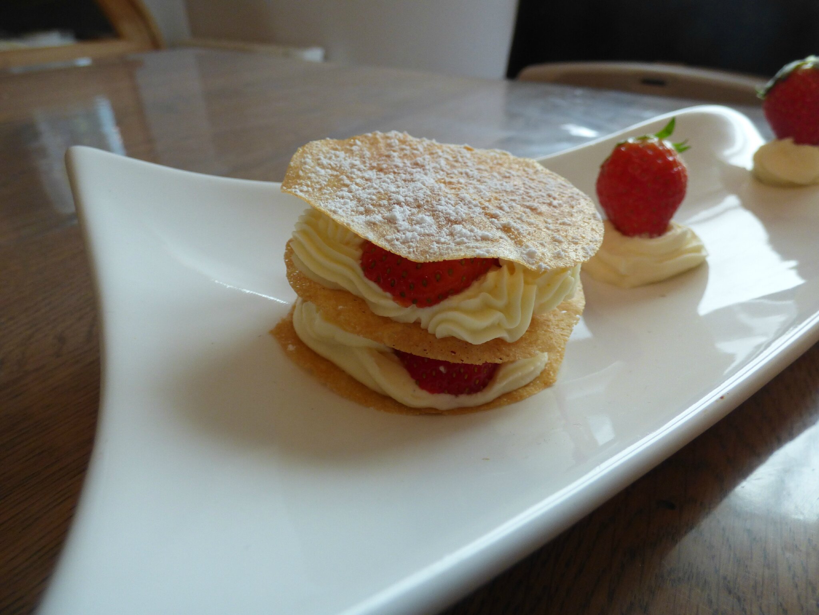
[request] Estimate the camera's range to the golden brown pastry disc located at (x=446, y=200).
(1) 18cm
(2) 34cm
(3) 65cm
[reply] 1
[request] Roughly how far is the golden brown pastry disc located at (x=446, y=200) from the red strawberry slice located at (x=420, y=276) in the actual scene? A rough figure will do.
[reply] 2cm.
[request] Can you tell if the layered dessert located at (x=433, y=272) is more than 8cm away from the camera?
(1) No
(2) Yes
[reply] 2
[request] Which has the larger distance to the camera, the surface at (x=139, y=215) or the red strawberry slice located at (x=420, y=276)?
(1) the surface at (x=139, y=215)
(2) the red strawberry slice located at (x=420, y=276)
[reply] 1
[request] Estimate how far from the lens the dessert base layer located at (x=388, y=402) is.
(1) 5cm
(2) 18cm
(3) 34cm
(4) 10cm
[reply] 2
